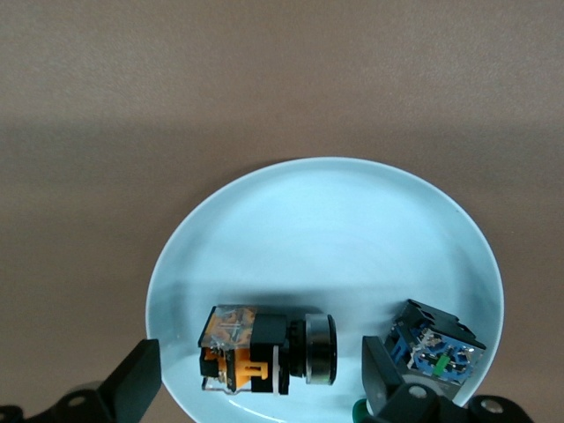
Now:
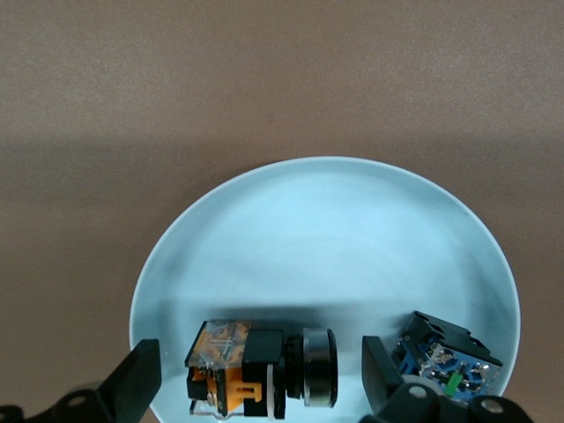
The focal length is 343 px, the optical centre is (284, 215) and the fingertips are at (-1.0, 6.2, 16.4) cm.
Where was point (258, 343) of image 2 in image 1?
[264, 327]
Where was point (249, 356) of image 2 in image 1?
[257, 338]
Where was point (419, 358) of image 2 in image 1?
[410, 341]
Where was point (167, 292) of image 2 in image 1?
[181, 278]
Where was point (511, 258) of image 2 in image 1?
[498, 252]
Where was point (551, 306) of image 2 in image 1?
[533, 296]
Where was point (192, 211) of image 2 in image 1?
[204, 206]
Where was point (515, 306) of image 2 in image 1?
[499, 296]
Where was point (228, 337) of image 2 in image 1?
[236, 321]
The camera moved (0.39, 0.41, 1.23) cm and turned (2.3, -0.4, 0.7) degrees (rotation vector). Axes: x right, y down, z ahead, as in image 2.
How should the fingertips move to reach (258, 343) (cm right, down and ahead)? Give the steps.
Same point in image 1: (264, 327)
Lens distortion: small
With the camera's turn undone = (264, 327) rotated by (-2.3, 0.4, -0.7) degrees = (268, 343)
Shift in x = 268 − 258 = 10 px
Pixels from centre = 268 − 284 = -16 px
Depth = (focal length × move right − pixels from centre × move ahead) / shift = (343 × 0.39 − (-16) × 1.23) / 10 = (133.77 − (-19.68)) / 10 = 153.45 / 10 = 15.3 cm
Right of the camera = (x − centre x) × depth / focal length = (258 − 284) × 15.3 / 343 = -1.2 cm
Down from the camera = (y − centre y) × depth / focal length = (343 − 215) × 15.3 / 343 = 5.7 cm
Offset = (right, down, depth) − fingertips = (-1.2, 5.7, 15.3) − (-1.0, 6.2, 16.4) = (-0.2, -0.5, -1.1) cm
Between the fingers? yes
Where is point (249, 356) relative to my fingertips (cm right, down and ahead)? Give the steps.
Same point in image 1: (257, 338)
Lens distortion: small, but the parallax is too slight for a reliable depth
Depth ≈ 14.8 cm
Right of the camera = (x − centre x) × depth / focal length = (249 − 284) × 14.8 / 343 = -1.5 cm
Down from the camera = (y − centre y) × depth / focal length = (356 − 215) × 14.8 / 343 = 6.1 cm
Offset = (right, down, depth) − fingertips = (-1.5, 6.1, 14.8) − (-1.0, 6.2, 16.4) = (-0.5, -0.1, -1.6) cm
Between the fingers? yes
